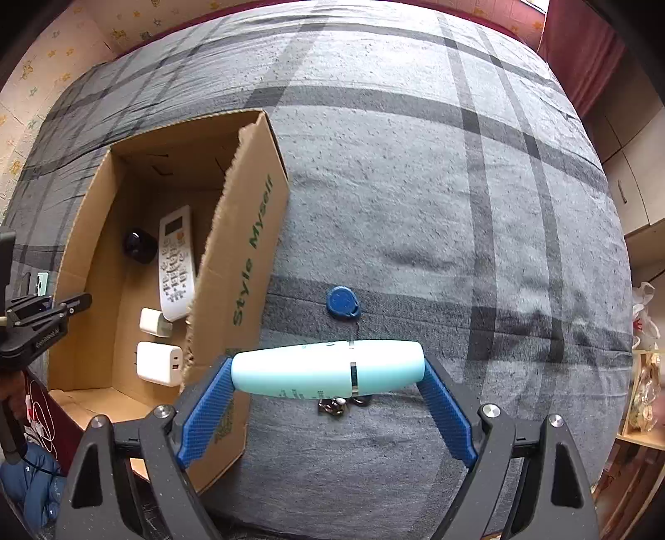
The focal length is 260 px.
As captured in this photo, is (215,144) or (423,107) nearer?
(215,144)

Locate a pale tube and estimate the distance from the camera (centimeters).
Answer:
[328, 370], 10.2 centimeters

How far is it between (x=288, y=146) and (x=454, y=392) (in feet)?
1.010

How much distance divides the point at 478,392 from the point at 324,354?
20.1cm

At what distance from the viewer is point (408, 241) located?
24.7cm

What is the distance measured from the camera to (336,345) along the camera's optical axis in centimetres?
11.0

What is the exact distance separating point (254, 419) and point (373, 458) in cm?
12.4

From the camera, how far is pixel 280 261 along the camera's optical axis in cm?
25.4

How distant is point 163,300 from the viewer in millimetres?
229

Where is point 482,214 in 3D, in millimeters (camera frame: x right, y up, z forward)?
(177, 85, 245)

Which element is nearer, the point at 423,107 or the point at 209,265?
the point at 209,265

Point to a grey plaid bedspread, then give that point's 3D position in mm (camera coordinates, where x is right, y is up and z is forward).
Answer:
[415,187], at (97, 113, 258)

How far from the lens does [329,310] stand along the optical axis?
23.9 centimetres

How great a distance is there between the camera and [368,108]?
28.6cm

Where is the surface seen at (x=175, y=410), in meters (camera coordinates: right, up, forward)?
(-0.053, -0.043, 0.070)

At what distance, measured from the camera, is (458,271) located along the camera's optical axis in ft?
0.773

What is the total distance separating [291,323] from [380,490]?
199 mm

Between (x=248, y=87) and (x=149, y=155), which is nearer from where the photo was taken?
(x=149, y=155)

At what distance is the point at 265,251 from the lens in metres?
0.227
